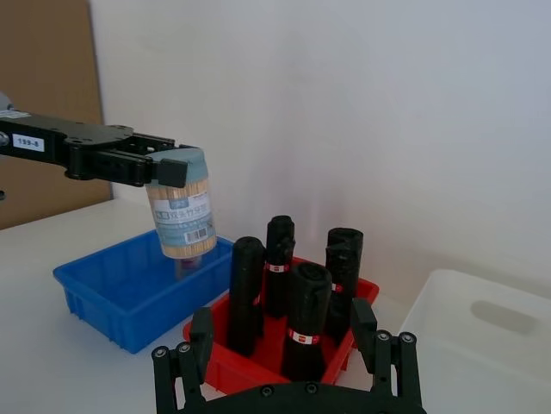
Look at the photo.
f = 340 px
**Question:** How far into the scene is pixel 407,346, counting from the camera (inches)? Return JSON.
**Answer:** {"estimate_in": 5.4}

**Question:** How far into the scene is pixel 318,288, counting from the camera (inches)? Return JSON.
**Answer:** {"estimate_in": 13.2}

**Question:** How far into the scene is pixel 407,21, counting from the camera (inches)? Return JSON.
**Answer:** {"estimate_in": 18.5}

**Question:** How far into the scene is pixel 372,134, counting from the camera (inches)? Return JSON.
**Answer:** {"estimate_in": 21.3}

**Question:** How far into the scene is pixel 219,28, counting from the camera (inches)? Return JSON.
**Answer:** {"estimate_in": 24.9}

